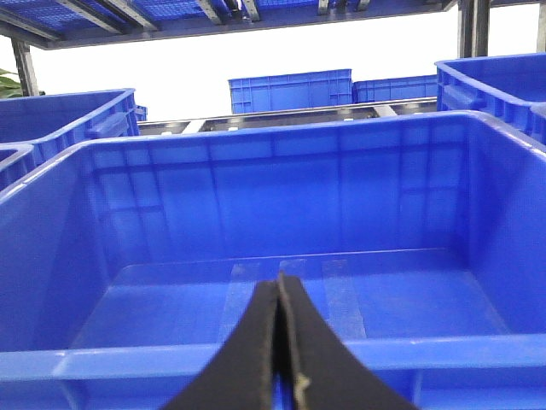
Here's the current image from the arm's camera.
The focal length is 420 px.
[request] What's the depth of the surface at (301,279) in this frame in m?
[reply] 0.464
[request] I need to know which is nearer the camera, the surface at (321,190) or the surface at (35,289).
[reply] surface at (35,289)
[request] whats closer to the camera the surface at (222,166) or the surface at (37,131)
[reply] surface at (222,166)
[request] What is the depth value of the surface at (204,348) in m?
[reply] 0.171
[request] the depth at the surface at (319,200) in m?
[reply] 0.474
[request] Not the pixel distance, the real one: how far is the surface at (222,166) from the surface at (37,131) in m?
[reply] 0.528
